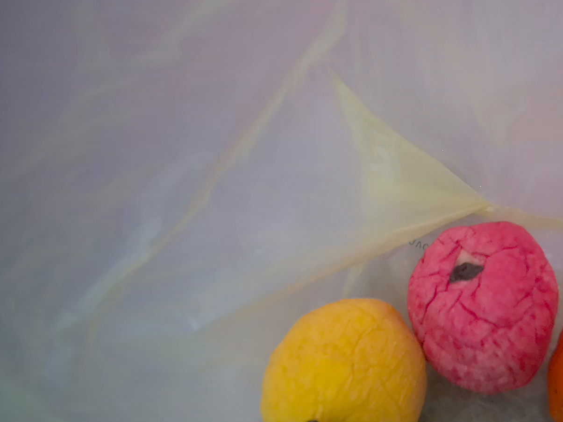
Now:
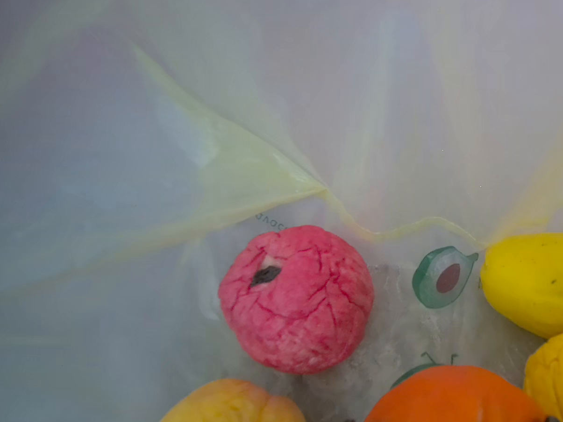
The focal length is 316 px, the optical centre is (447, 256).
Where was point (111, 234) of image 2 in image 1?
[291, 214]
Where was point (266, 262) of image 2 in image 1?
[461, 258]
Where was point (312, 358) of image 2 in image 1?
[503, 377]
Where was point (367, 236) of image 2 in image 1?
hidden
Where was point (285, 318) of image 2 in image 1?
[491, 324]
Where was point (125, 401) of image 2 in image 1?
hidden
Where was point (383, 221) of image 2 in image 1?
[552, 231]
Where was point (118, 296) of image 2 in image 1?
[295, 272]
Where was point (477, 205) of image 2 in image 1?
out of view
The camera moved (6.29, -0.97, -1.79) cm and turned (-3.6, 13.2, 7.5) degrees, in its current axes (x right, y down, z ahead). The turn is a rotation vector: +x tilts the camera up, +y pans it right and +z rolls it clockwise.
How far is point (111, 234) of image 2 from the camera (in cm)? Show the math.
Same point in image 1: (291, 214)
Lens distortion: small
Without the rotation = (291, 214) rotated by (3.6, -13.2, -7.5) degrees = (178, 215)
Disparity in x = 178 - 111 = 67 px
Pixels from centre = 178 - 447 = -269 px
Depth = (focal length * move right - pixels from centre * move ahead) / disparity = (316 * 6.29 - (-269) * (-1.79)) / 67 = (1987.64 - 481.51) / 67 = 1506.13 / 67 = 22.5 cm
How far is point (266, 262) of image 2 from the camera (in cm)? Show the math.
Same point in image 1: (461, 258)
Lens distortion: small
Without the rotation = (461, 258) rotated by (3.6, -13.2, -7.5) degrees = (386, 241)
Disparity in x = 386 - 266 = 120 px
Pixels from centre = 386 - 447 = -61 px
Depth = (focal length * move right - pixels from centre * move ahead) / disparity = (316 * 6.29 - (-61) * (-1.79)) / 120 = (1987.64 - 109.19) / 120 = 1878.45 / 120 = 15.7 cm
